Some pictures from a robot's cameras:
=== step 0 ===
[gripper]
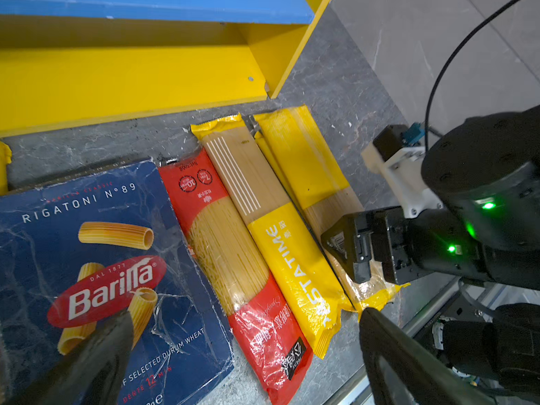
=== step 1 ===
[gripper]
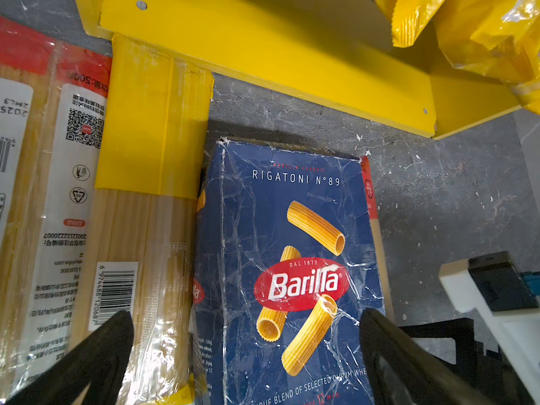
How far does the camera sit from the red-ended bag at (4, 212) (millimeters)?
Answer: Roughly 123 mm.
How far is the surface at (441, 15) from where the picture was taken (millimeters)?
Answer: Roughly 158 mm.
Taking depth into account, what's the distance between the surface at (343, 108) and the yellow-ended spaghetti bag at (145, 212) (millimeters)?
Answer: Roughly 277 mm.
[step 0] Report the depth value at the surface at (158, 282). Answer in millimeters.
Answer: Roughly 197 mm.
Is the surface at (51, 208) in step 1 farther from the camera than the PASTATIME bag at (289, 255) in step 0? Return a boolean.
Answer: False
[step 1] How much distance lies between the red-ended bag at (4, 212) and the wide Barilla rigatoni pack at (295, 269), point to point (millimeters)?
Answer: Roughly 192 mm.
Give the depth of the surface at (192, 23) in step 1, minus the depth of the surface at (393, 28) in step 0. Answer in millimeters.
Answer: -381 mm.
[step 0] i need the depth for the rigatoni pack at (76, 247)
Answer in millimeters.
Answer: Roughly 180 mm.
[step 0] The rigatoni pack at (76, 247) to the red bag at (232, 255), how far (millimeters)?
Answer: Roughly 147 mm.
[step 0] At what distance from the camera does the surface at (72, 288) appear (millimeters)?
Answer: Roughly 170 mm.
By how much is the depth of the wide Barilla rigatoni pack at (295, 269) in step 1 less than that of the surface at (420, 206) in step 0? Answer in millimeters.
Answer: 68 mm.
